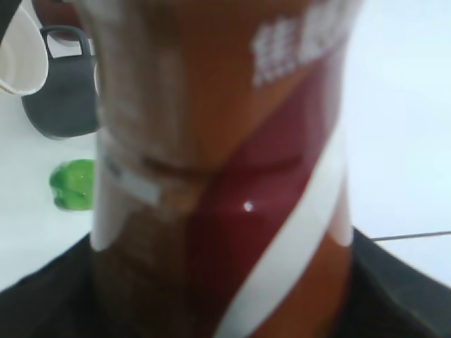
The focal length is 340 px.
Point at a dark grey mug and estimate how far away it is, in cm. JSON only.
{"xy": [63, 98], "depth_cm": 35.1}
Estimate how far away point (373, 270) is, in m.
0.07
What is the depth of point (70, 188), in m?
0.38
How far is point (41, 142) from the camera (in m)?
0.38
